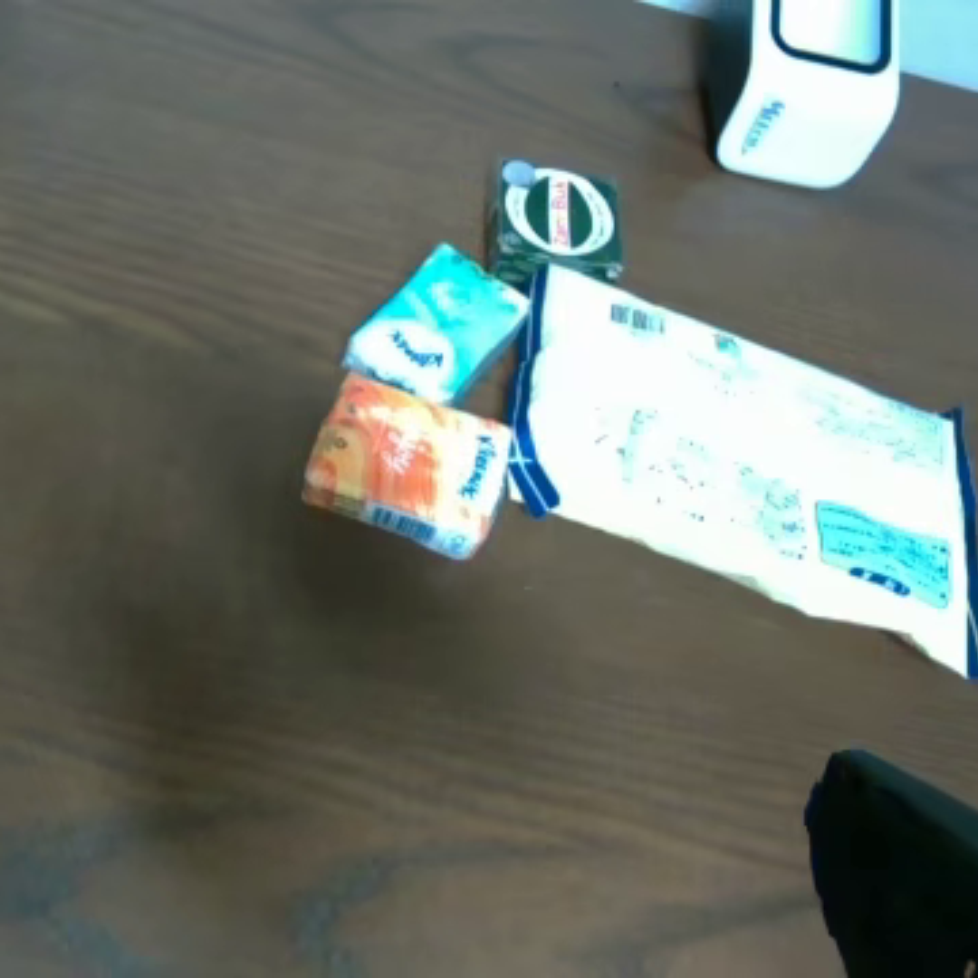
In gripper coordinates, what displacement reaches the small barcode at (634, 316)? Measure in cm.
11.1 centimetres right; 2.9 centimetres down; 30.8 centimetres forward.

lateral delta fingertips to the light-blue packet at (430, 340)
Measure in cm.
2.1 centimetres right.

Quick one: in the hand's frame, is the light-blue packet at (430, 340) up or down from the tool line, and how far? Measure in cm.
3.5 centimetres down.

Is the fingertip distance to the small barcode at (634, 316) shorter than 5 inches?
No.

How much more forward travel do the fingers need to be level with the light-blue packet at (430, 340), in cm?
Roughly 28.9 centimetres.

